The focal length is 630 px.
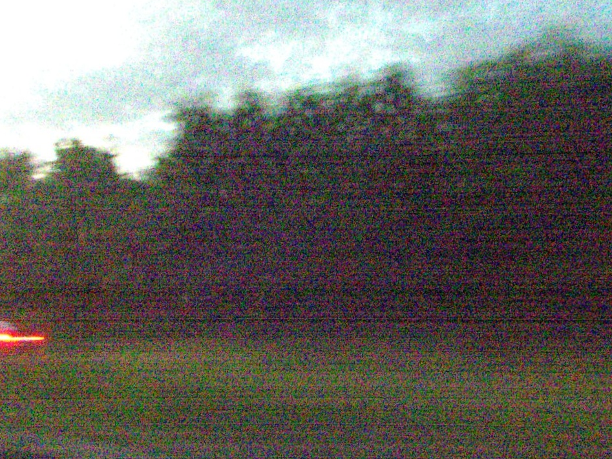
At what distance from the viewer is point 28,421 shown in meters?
7.66

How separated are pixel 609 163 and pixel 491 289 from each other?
20.5 feet

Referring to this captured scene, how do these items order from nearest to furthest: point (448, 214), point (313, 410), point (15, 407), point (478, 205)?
point (313, 410)
point (15, 407)
point (478, 205)
point (448, 214)

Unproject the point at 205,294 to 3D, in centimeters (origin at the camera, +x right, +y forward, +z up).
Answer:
(-423, 2642, -263)

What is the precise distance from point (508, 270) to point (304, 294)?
7.97 meters

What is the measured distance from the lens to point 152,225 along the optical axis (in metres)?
28.5

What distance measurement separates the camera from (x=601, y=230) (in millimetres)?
23544

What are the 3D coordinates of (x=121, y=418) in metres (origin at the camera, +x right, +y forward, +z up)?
(-2.30, 7.59, -2.25)

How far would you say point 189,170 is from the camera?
2873 centimetres

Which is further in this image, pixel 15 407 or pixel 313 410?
pixel 15 407

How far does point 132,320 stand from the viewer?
2781cm

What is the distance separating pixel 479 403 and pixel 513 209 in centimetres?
1820

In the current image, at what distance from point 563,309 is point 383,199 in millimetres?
8265

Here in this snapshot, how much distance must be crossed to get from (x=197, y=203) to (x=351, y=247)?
6.92 m

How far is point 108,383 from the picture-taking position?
27.7ft

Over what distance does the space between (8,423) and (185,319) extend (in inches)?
768

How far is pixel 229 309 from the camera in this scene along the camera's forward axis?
27130mm

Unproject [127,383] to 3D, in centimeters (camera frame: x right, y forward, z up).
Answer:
(-235, 811, -195)

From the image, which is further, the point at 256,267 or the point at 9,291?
the point at 9,291

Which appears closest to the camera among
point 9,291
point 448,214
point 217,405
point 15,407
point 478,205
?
point 217,405

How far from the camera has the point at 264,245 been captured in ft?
89.8

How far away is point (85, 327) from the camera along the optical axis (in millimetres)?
27749

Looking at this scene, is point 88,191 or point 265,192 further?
point 88,191
